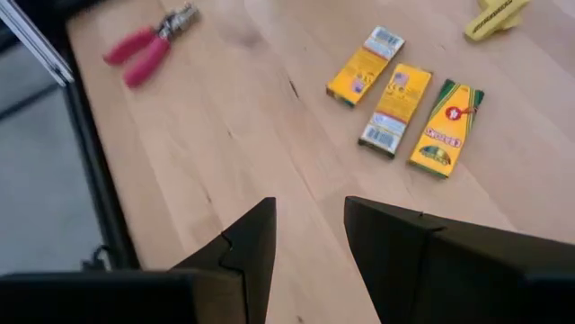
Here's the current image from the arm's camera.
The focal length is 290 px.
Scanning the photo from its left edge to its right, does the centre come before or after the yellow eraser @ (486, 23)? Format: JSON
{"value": "before"}

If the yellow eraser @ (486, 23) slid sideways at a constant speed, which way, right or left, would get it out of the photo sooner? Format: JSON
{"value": "right"}

